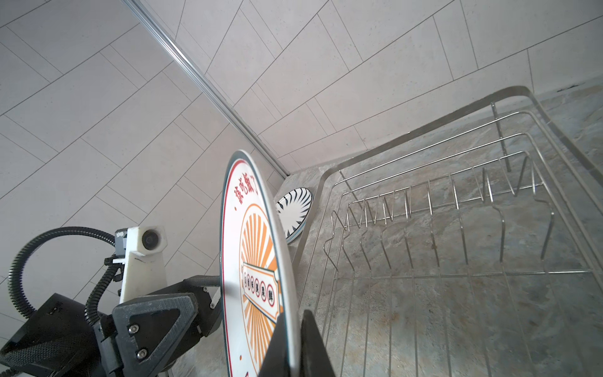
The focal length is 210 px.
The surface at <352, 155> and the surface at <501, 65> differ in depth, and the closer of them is the surface at <501, 65>.
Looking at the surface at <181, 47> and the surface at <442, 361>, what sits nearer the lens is the surface at <442, 361>.
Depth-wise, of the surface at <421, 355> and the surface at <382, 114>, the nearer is the surface at <421, 355>.
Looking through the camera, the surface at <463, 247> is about 29.2 centimetres away.
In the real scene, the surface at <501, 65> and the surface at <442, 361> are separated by 46.0 centimetres, point to point.
